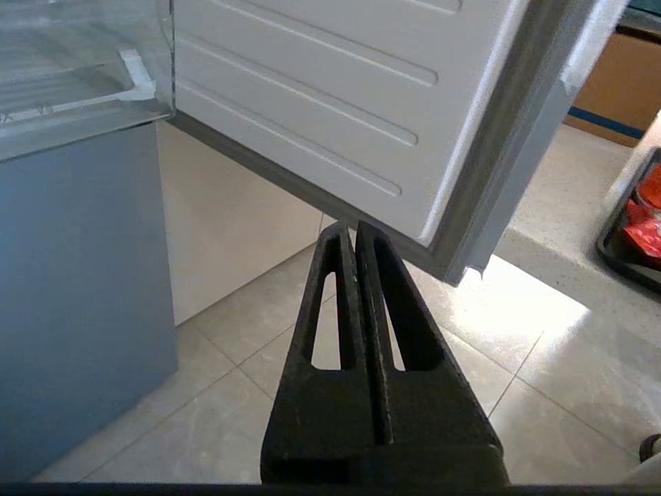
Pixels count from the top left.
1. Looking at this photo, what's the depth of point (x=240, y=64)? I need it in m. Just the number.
0.448
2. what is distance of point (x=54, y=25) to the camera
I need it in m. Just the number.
0.406
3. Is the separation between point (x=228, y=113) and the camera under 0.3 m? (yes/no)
No.
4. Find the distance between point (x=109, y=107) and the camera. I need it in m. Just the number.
0.480
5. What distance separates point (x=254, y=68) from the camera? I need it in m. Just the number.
0.436
